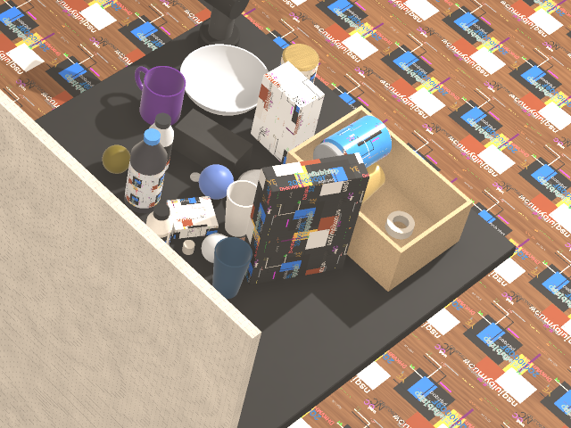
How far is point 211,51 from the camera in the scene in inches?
152.53

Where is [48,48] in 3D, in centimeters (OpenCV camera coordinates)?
(-58.7, -41.0, 478.3)

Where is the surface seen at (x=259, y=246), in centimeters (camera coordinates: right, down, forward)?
(-4.7, 5.9, 348.3)

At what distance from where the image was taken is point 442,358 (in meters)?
4.379

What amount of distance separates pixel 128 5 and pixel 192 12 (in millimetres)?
165

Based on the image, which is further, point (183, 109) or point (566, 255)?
point (566, 255)

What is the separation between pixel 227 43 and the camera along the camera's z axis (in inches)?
153.70

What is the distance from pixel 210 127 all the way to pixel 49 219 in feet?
1.804

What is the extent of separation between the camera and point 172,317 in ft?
10.235

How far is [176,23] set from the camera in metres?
4.906

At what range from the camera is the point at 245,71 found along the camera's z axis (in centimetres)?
388.2

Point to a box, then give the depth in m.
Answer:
(285, 111), 3.676 m

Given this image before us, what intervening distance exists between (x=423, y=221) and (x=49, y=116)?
29.69 inches

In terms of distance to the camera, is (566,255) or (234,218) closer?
(234,218)

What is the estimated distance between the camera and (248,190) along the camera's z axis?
142.07 inches

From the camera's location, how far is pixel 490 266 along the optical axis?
369.5 cm

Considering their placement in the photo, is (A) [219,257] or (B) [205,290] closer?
(B) [205,290]

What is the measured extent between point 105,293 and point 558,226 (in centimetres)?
173.2

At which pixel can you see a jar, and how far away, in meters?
[358, 140], 3.623 meters
